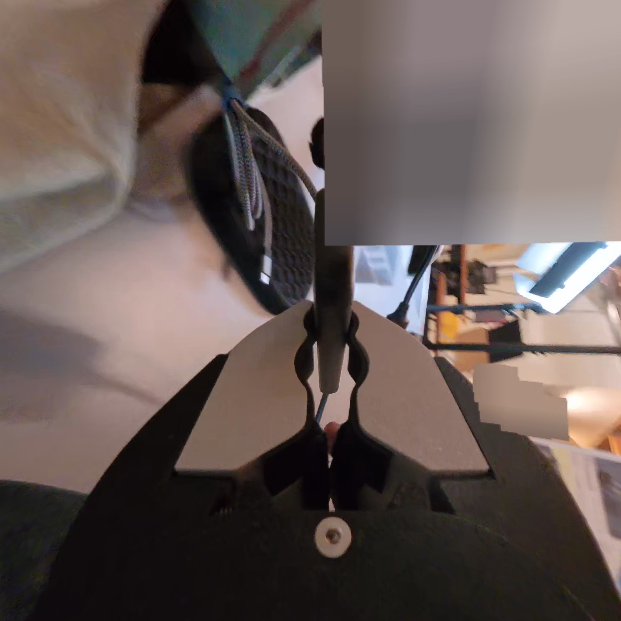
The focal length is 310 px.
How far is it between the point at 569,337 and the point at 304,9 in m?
5.944

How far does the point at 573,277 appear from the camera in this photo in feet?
2.415

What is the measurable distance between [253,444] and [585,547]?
0.208 ft

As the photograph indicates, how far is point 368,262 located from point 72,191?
13.88 inches

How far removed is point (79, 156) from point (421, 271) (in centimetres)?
16.4

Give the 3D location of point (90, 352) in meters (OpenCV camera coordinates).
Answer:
(-0.115, 0.023, 0.172)

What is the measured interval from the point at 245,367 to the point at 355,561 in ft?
0.186

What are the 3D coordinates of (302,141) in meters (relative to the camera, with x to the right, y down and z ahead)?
(-0.006, -0.195, 0.371)

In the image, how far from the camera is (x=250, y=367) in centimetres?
9.1

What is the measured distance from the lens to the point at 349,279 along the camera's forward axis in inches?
3.46

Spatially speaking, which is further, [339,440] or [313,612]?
[339,440]

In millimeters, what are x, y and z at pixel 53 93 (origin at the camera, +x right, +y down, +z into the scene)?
(-92, -78, 123)

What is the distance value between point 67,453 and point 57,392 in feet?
0.105

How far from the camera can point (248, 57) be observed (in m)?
0.211

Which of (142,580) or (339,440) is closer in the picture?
(142,580)

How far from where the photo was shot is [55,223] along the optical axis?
14.3cm

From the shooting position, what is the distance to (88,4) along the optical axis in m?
0.119

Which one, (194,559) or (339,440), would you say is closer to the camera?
(194,559)

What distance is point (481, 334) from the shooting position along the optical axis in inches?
80.16

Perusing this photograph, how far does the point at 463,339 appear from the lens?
83.48 inches

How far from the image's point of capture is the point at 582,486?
1.544 feet
